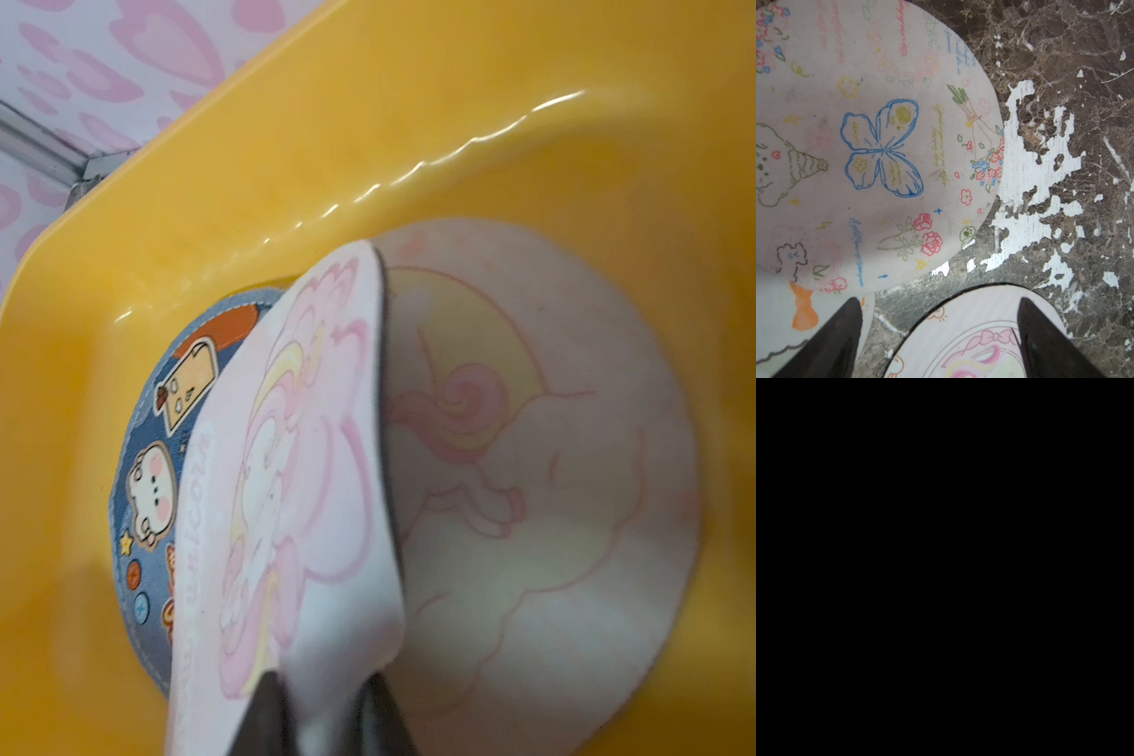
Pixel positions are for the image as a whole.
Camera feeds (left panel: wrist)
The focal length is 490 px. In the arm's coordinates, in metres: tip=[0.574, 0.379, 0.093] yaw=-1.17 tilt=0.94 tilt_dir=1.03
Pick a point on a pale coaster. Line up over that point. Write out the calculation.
Pale coaster: pixel (530, 497)
Going straight down, the gripper lands at: (460, 597)
Error right in the picture ≈ 0.022 m
Error up in the picture ≈ 0.028 m
Picture right, in the arm's axes = (cos(yaw), sin(yaw)) = (cos(-1.17), sin(-1.17)) = (0.390, -0.921)
Picture up, in the arm's axes = (-sin(yaw), cos(yaw)) = (0.921, 0.390)
Move = error right * picture right + error up * picture up = 0.022 * (0.390, -0.921) + 0.028 * (0.921, 0.390) = (0.034, -0.009) m
Goal = tip + move = (0.574, 0.379) + (0.034, -0.009) = (0.608, 0.370) m
Length of the move = sqrt(0.034^2 + (-0.009)^2) = 0.035 m
Lined up before the move (within 0.02 m)? 0.035 >= 0.02, so no
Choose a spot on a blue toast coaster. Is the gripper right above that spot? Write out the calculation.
Blue toast coaster: pixel (162, 444)
Going straight down, the gripper lands at: (460, 597)
Error right in the picture ≈ -0.162 m
Error up in the picture ≈ 0.053 m
Picture right, in the arm's axes = (cos(yaw), sin(yaw)) = (cos(-1.17), sin(-1.17)) = (0.390, -0.921)
Picture up, in the arm's axes = (-sin(yaw), cos(yaw)) = (0.921, 0.390)
Move = error right * picture right + error up * picture up = -0.162 * (0.390, -0.921) + 0.053 * (0.921, 0.390) = (-0.014, 0.170) m
Goal = tip + move = (0.574, 0.379) + (-0.014, 0.170) = (0.560, 0.549) m
Length of the move = sqrt((-0.014)^2 + 0.170^2) = 0.171 m
Lined up (within 0.02 m)? 0.171 >= 0.02, so no
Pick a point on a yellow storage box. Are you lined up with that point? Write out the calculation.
Yellow storage box: pixel (380, 81)
Going straight down, the gripper lands at: (460, 597)
Error right in the picture ≈ -0.008 m
Error up in the picture ≈ 0.160 m
Picture right, in the arm's axes = (cos(yaw), sin(yaw)) = (cos(-1.17), sin(-1.17)) = (0.390, -0.921)
Picture up, in the arm's axes = (-sin(yaw), cos(yaw)) = (0.921, 0.390)
Move = error right * picture right + error up * picture up = -0.008 * (0.390, -0.921) + 0.160 * (0.921, 0.390) = (0.144, 0.070) m
Goal = tip + move = (0.574, 0.379) + (0.144, 0.070) = (0.718, 0.449) m
Length of the move = sqrt(0.144^2 + 0.070^2) = 0.160 m
Lined up (within 0.02 m)? 0.160 >= 0.02, so no
